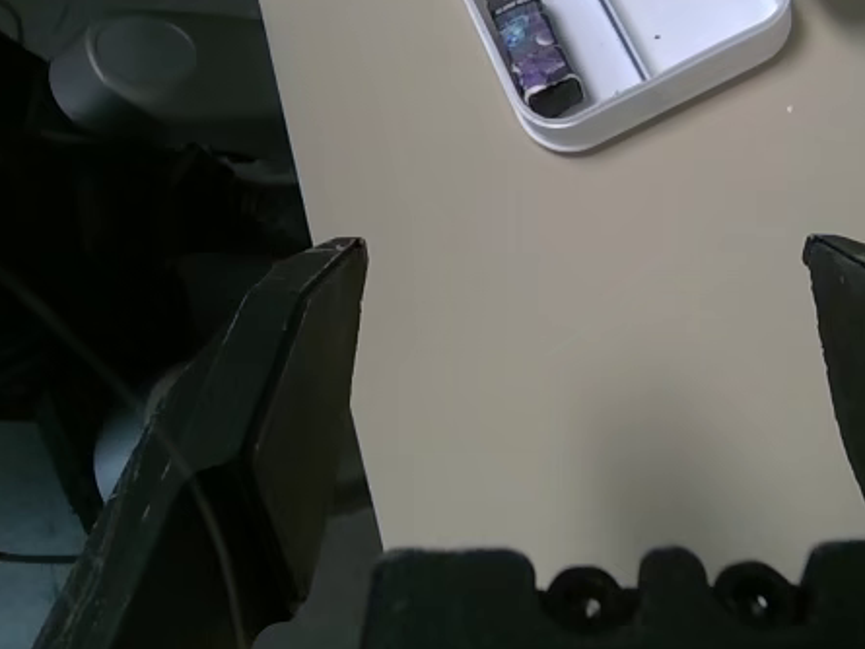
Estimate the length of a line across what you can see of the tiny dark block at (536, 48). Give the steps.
True span ~ 1.7 cm
Edge pixels: (506, 64), (556, 39)
Span in pixels = sqrt((556 - 506)**2 + (64 - 39)**2) = 56 px
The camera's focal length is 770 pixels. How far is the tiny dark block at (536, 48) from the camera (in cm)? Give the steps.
Depth = focal length * true span / span in pixels = 770 * 1.7 / 56 = 23.4 cm
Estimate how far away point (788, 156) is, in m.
0.209
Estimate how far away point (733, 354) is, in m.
0.195
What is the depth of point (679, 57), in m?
0.228
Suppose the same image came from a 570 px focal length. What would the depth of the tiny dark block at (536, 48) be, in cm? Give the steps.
Depth = focal length * true span / span in pixels = 570 * 1.7 / 56 = 17.3 cm
